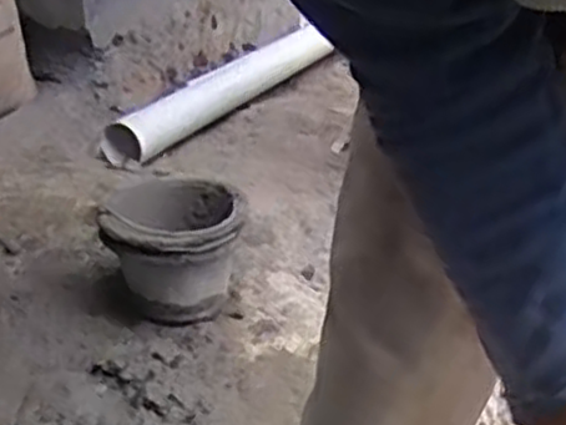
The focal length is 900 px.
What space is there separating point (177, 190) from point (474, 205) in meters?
1.280

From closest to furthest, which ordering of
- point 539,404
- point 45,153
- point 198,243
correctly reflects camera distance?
1. point 539,404
2. point 198,243
3. point 45,153

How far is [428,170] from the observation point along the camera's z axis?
1.379 feet

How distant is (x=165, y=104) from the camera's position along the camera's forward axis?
2.505 m

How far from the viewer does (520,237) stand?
0.410m

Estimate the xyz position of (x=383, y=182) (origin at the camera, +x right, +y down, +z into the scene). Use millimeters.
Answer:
(69, -21, 625)

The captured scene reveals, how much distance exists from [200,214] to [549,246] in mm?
1298

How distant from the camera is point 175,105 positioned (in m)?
2.537

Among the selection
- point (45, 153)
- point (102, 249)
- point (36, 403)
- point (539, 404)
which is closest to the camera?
point (539, 404)

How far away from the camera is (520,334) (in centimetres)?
40.6

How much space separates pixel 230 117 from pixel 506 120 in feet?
7.459

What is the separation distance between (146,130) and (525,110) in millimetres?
2017

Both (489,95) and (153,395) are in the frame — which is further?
(153,395)

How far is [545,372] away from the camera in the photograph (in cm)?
40.3

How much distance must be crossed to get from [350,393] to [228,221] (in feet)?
3.081

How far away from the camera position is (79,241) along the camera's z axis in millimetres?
1926

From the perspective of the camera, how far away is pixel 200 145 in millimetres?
2493

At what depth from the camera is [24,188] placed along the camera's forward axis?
2.150 meters

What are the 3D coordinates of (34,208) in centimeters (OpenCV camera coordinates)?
(-56.9, -0.9, 206.7)

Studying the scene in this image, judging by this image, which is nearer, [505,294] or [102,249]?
[505,294]

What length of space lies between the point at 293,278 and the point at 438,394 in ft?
3.935

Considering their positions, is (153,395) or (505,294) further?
(153,395)

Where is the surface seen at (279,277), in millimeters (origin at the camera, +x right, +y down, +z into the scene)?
(-6, 130, 1808)
